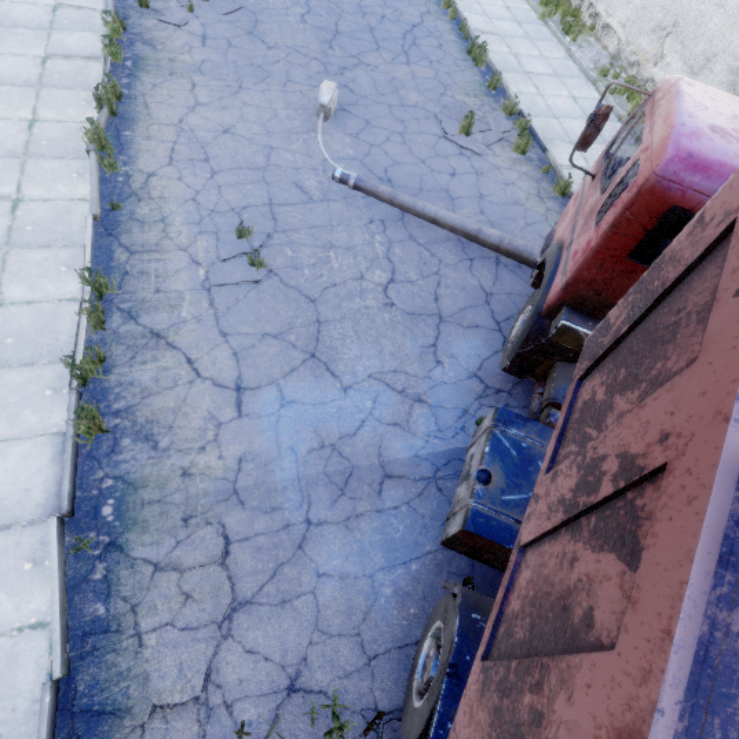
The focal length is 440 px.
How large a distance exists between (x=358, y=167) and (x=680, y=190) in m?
6.41

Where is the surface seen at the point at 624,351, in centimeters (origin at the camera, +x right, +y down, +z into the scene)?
(142, -10, 236)

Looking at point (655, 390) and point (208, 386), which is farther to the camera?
point (208, 386)

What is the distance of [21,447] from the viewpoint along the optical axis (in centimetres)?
515

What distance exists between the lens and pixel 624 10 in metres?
13.1

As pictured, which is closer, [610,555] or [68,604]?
[610,555]

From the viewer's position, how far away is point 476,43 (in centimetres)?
1169

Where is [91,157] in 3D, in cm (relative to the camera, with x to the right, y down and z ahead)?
(-447, -342, 757)

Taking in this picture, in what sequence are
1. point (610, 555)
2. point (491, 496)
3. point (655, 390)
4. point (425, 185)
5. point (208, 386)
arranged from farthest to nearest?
1. point (425, 185)
2. point (208, 386)
3. point (491, 496)
4. point (655, 390)
5. point (610, 555)

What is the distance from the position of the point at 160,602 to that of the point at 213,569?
571 mm

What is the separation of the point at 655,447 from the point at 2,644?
18.6 feet

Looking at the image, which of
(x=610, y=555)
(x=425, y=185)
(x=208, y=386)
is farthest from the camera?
(x=425, y=185)

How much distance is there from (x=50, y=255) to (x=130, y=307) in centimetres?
146

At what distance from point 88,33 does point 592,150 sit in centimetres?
1120

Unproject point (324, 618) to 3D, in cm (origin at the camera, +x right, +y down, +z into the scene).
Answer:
(-47, 267, 465)

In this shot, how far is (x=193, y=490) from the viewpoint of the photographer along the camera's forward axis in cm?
518

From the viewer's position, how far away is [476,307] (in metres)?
7.29

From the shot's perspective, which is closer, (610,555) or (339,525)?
(610,555)

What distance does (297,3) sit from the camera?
1188 centimetres

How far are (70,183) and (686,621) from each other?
9.13 metres

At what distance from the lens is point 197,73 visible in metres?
9.53

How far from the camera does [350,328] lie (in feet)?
22.0

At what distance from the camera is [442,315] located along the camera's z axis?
23.3 feet
